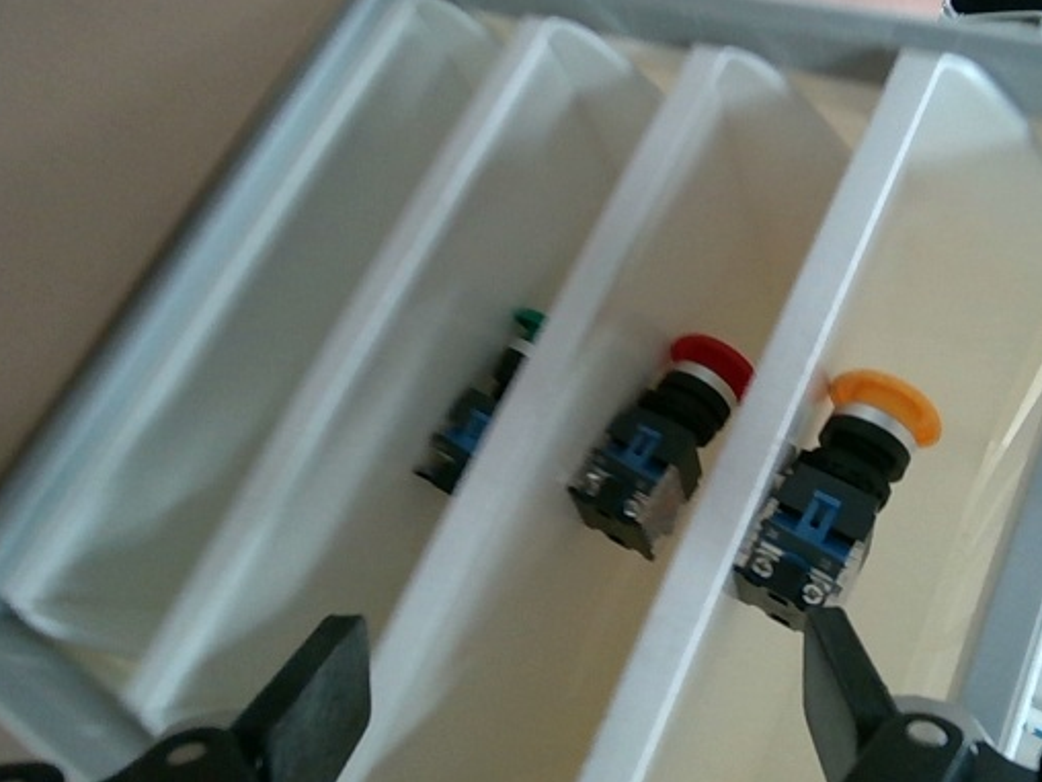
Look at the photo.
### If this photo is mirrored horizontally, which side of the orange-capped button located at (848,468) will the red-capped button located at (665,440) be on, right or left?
right

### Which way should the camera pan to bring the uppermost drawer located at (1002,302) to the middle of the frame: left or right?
right

